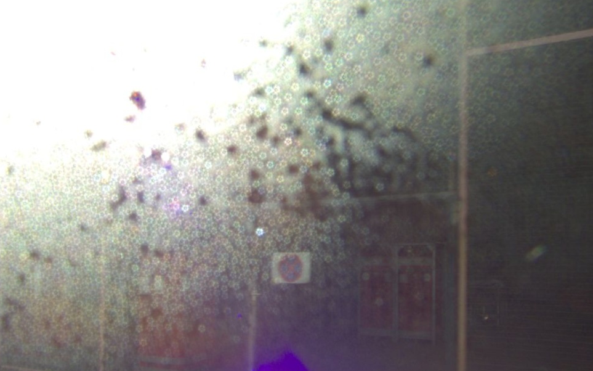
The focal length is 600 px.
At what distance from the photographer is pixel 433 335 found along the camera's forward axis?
1172cm

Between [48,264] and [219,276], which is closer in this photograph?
[48,264]

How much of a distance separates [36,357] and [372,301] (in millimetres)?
6858

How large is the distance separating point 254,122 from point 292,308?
19.5 ft

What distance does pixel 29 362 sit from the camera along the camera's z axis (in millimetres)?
7729

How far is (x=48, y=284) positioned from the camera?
7.69m

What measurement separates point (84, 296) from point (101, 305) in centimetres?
65

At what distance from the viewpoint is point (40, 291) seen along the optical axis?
7.81 m

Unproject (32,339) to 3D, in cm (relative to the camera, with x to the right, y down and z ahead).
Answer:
(-363, 203, 779)

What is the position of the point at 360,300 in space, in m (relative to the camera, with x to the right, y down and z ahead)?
(1.26, 2.24, 12.36)

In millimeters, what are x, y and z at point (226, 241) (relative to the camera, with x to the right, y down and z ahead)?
(-989, 754, 8501)

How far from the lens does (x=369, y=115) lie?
14.4m

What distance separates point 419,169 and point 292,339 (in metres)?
10.1

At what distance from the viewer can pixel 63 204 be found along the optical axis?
998 centimetres

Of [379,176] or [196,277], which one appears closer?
[196,277]

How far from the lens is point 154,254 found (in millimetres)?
7314

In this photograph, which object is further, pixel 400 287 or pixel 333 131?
pixel 333 131

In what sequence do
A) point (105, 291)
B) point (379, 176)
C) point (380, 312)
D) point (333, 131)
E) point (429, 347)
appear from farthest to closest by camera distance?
point (379, 176), point (333, 131), point (380, 312), point (429, 347), point (105, 291)

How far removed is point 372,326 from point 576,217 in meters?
8.66

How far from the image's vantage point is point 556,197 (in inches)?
722

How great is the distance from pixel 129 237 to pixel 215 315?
1.49m

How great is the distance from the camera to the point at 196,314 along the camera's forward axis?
7.29 meters

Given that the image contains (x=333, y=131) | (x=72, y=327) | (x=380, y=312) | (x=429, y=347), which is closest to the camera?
(x=72, y=327)
